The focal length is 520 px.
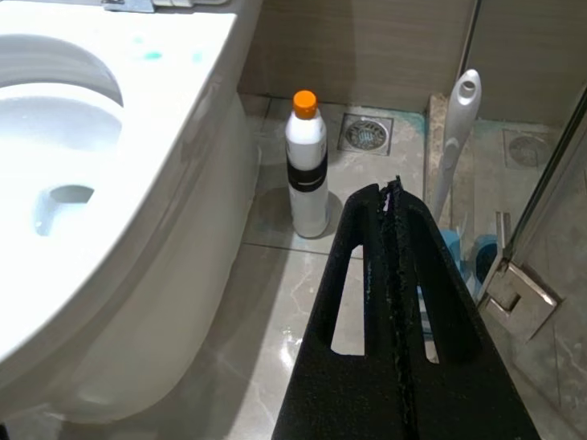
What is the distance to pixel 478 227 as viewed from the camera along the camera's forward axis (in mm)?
551

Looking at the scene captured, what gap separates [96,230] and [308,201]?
0.419 meters

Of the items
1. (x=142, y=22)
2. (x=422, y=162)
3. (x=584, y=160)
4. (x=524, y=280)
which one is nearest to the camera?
(x=584, y=160)

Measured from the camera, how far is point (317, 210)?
2.687ft

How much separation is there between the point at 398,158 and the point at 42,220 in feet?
1.968

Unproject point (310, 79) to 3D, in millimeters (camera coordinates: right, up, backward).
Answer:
(32, 275, -1005)

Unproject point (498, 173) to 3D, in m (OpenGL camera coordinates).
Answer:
(0.204, 0.047, -0.503)

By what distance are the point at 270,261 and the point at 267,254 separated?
1.5 centimetres

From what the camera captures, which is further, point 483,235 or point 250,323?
point 250,323

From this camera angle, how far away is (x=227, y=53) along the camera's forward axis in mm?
552

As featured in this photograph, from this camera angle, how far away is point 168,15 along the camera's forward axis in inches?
22.26

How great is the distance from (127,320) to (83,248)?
150 millimetres

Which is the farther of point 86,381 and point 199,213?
point 199,213

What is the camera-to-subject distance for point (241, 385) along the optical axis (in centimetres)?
74.5

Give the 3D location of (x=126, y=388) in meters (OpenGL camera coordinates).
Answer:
(-0.186, -0.187, -0.586)

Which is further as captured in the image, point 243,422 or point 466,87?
point 243,422

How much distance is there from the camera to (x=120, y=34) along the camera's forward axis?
55.4 centimetres

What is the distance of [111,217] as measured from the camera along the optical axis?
42.4cm

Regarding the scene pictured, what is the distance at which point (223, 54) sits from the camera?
539mm

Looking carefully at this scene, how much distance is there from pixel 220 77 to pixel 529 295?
1.206ft

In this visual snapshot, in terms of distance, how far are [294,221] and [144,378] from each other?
1.168ft

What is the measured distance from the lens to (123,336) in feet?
1.753

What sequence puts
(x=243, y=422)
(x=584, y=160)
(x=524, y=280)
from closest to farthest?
(x=584, y=160) < (x=524, y=280) < (x=243, y=422)
